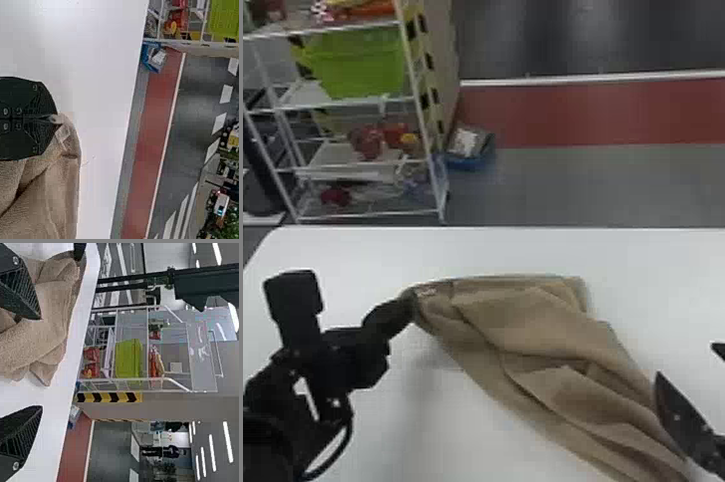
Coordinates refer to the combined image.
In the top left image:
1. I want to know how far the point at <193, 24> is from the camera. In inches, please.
72.0 in
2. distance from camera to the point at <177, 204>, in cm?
466.9 cm
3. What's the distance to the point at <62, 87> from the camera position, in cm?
28.2 cm
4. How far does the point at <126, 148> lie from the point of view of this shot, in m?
2.177 m
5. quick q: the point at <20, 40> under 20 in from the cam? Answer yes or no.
yes
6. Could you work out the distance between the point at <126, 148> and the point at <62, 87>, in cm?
192.9 cm
